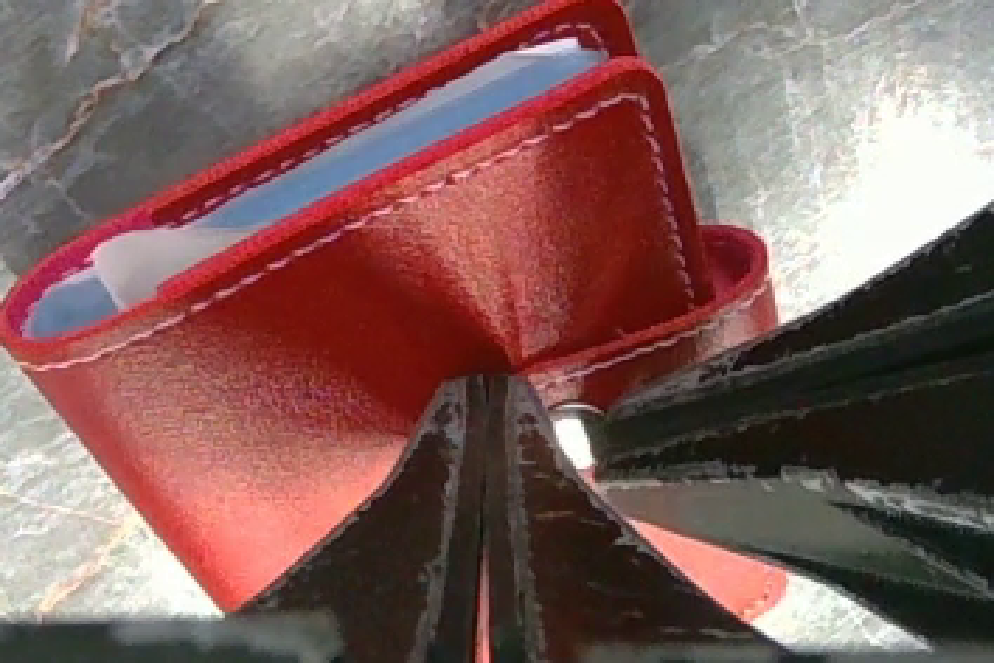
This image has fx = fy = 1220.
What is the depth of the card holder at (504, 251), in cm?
13.7
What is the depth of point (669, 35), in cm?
14.8
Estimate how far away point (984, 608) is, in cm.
12.7
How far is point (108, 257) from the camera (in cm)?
12.4
